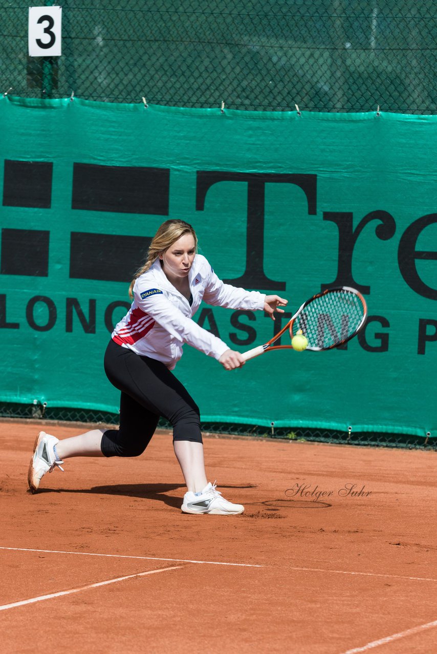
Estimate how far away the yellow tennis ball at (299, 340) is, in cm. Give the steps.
Edges: (299, 329), (299, 351)
Real size ≈ 11.2 cm
Size in pixels = 351 − 329 = 22 px
Focal length ≈ 1850 px
Depth = focal length × real size / size in pixels = 1850 × 11.2 / 22 = 941.8 cm
